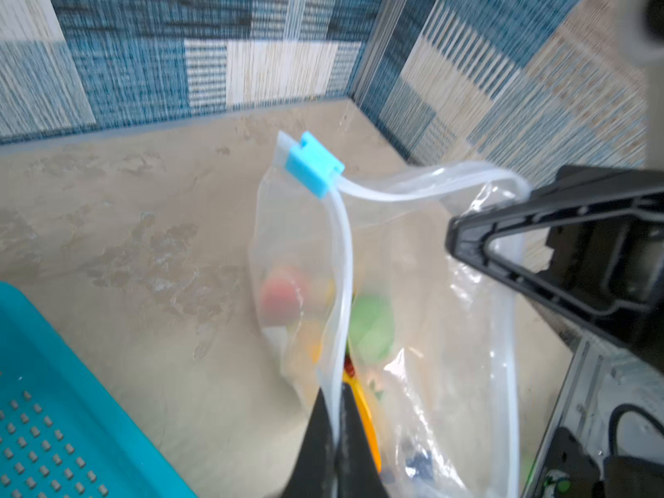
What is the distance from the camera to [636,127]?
392 mm

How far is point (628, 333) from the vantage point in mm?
111

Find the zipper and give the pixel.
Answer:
[344,267]

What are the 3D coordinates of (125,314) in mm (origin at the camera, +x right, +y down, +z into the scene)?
(-229, 68, 317)

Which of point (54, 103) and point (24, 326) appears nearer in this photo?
point (24, 326)

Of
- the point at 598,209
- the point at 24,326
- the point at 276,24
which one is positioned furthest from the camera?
the point at 276,24

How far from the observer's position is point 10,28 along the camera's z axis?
309 mm

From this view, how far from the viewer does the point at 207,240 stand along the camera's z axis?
1.281 feet

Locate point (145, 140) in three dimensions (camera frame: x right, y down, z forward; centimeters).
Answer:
(-28.9, -15.8, 43.3)

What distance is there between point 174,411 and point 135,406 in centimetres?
3.6

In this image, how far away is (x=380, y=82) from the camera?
68.3 centimetres

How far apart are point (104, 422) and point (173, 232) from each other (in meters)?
0.236

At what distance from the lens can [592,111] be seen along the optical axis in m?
0.420

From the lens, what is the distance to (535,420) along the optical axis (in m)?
0.430

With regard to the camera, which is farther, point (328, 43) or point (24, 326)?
point (328, 43)

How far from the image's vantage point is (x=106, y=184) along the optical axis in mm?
380

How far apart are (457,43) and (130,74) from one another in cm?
56.9

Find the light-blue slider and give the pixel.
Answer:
[314, 166]

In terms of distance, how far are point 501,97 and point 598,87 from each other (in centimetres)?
13.6
